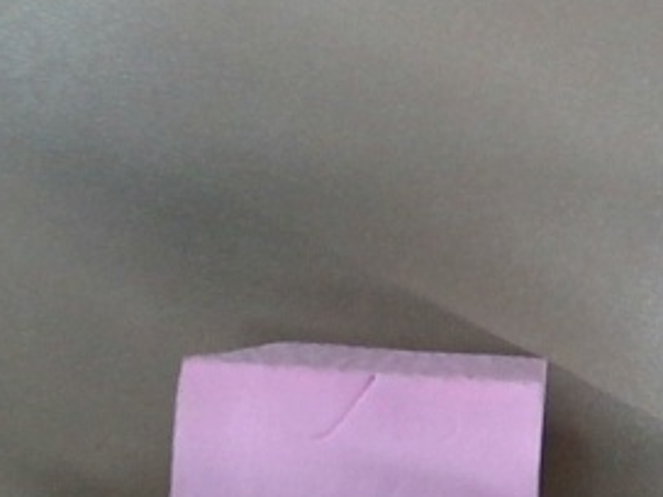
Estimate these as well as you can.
Looking at this photo, what's the depth of the spot at (554,412)? (Unit: m) Digits only.
0.202
Of the two, the spot at (225,451) and the spot at (552,152), which is closest to the camera?
spot at (225,451)
How far from the camera would you say the spot at (184,166) is? (Unit: m) Digits only.
0.223
I want to know how far the spot at (400,71) is from the camera. (Unit: m) Digits only.
0.212
Please tell me the depth of the spot at (471,286) as seen from the camera. (Unit: m) Digits only.
0.207
